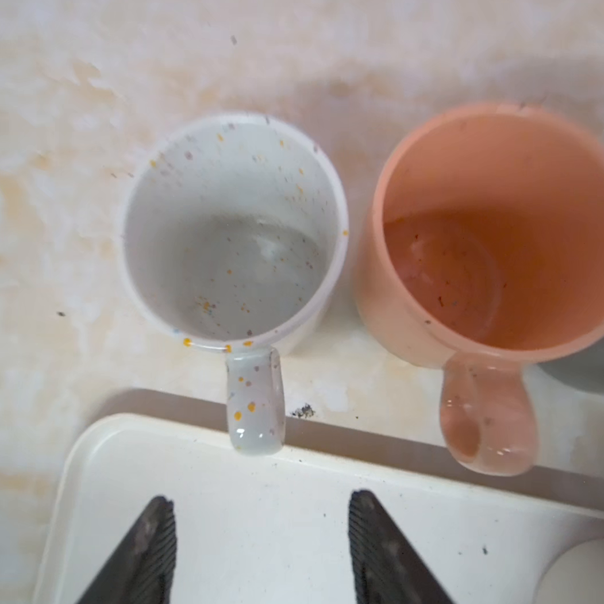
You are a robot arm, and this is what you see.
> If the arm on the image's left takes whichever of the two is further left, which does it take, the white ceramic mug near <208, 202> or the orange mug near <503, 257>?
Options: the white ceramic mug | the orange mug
the white ceramic mug
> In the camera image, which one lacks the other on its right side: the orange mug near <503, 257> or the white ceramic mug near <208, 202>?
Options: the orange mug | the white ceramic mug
the orange mug
